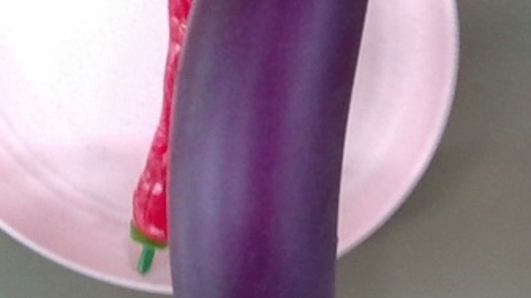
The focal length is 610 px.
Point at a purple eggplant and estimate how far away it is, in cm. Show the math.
Location: (266, 78)
Opposite edges: (171, 159), (341, 178)
Apparent size = √((341 - 171)² + (178 - 159)²) = 171 px
Physical size ≈ 3.5 cm
Depth = focal length · physical size / apparent size = 610 · 3.5 / 171 = 12.5 cm
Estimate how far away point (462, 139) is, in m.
0.247
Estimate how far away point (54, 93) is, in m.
0.237
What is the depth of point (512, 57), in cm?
23.1
